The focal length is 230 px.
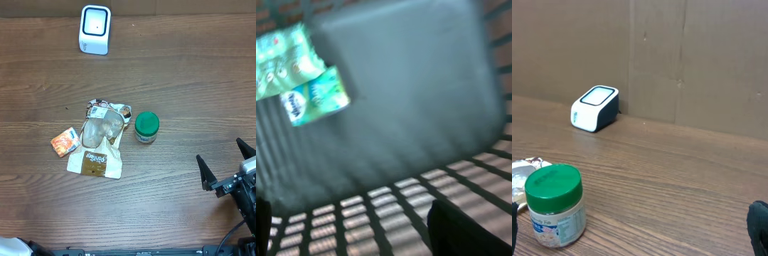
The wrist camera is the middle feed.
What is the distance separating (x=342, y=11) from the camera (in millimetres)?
283

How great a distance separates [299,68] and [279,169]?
135 mm

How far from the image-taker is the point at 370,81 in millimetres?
307

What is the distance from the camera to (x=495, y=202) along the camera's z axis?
22.1 cm

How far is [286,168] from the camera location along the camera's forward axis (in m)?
0.289

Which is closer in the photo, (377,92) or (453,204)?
(453,204)

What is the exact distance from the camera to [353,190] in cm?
30.2

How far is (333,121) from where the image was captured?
0.300 metres

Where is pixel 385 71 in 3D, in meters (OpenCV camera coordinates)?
(0.000, -0.075, 0.310)

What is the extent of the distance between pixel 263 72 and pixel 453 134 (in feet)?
0.834

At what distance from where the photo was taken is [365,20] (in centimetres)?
30.0

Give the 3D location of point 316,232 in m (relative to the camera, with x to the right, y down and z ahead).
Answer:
(-0.072, 0.110, 0.235)

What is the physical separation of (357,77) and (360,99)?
29 millimetres

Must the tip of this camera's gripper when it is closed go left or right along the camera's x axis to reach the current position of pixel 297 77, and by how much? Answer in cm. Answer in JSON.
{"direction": "left", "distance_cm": 8.1}

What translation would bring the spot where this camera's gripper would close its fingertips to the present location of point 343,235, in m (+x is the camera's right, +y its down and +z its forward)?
(-0.024, 0.070, 0.126)

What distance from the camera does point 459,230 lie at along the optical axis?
7.7 centimetres

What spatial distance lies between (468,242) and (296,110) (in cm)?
23.8

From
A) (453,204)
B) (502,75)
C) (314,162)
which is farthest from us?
(502,75)

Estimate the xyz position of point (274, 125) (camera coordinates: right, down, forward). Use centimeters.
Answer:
(-14.2, -0.3, 28.4)

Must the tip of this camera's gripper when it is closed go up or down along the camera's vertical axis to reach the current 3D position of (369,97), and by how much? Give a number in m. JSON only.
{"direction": "up", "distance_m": 0.074}

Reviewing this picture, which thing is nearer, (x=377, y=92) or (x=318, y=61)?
(x=318, y=61)

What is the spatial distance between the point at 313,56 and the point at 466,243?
23.1cm

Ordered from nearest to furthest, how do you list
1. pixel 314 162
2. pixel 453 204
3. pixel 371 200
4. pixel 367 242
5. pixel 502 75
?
pixel 367 242, pixel 453 204, pixel 371 200, pixel 314 162, pixel 502 75

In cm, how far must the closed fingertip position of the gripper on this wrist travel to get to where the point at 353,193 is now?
21.4

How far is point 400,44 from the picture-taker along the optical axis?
31.2cm

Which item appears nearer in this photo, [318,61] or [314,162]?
[318,61]

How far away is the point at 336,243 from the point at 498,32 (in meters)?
0.306
